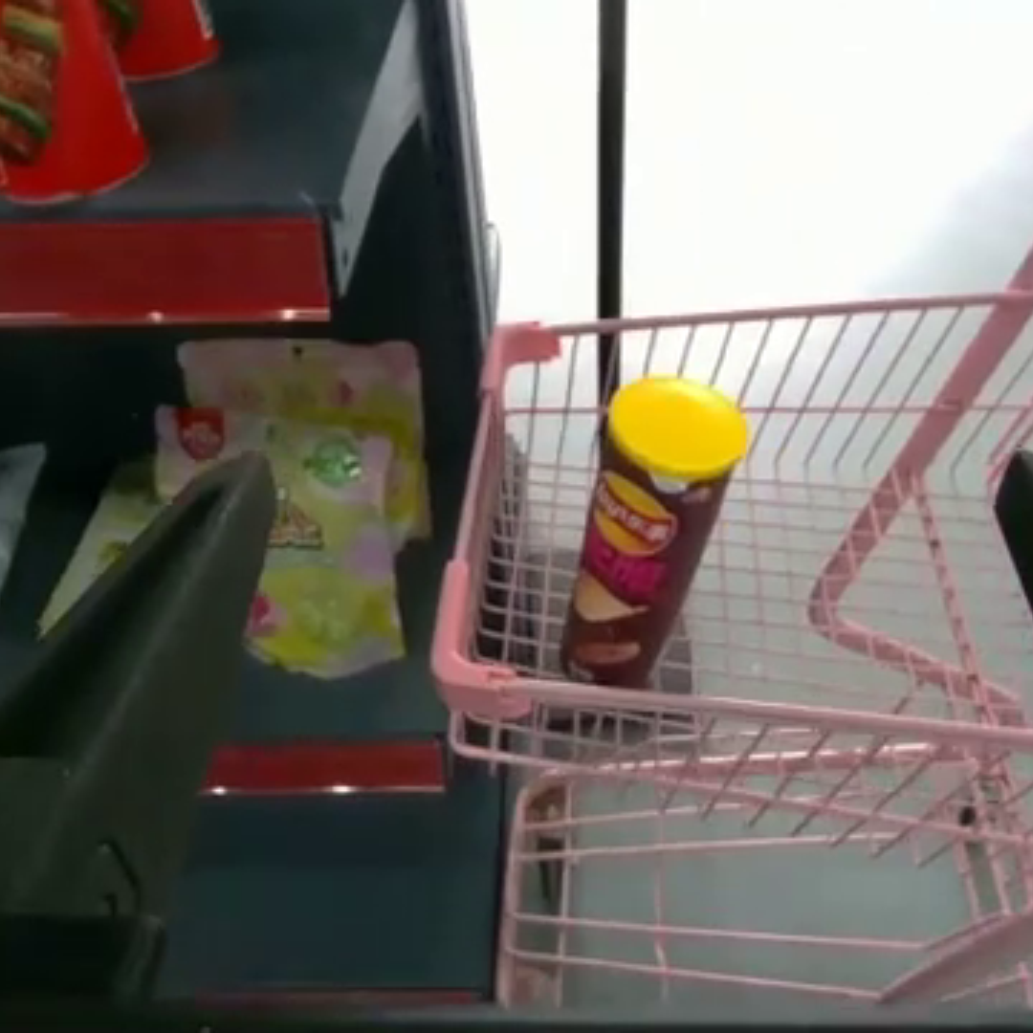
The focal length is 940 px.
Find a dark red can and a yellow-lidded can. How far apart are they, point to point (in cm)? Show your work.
Dark red can: pixel (18, 55), depth ≈ 34.6 cm
Yellow-lidded can: pixel (672, 446), depth ≈ 45.5 cm
Difference in the image plane ≈ 28.9 cm
Depth difference = 45.5 - 34.6 = 10.9 cm
Straight-line distance = sqrt(difference in the image plane^2 + depth difference^2) = sqrt(28.9^2 + 10.9^2) = 30.9 cm
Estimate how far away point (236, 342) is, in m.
0.674
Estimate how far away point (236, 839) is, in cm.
103.9
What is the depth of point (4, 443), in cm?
86.7
